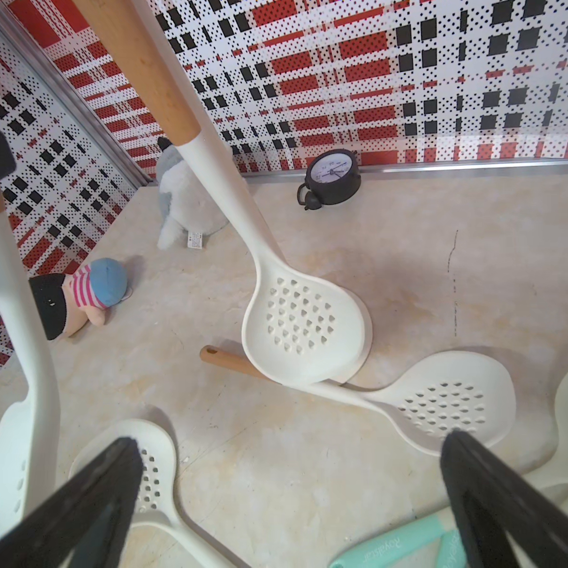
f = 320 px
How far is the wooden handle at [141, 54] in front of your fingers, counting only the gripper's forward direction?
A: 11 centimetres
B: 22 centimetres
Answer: A: 11 centimetres
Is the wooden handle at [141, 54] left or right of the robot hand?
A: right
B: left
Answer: B: left
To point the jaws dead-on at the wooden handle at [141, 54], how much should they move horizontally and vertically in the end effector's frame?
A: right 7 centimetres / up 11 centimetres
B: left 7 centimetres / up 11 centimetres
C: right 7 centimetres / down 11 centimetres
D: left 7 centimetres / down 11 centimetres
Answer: B: left 7 centimetres / up 11 centimetres
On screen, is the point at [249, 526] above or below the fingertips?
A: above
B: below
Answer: B: below
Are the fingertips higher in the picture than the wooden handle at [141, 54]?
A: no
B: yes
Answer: A: no
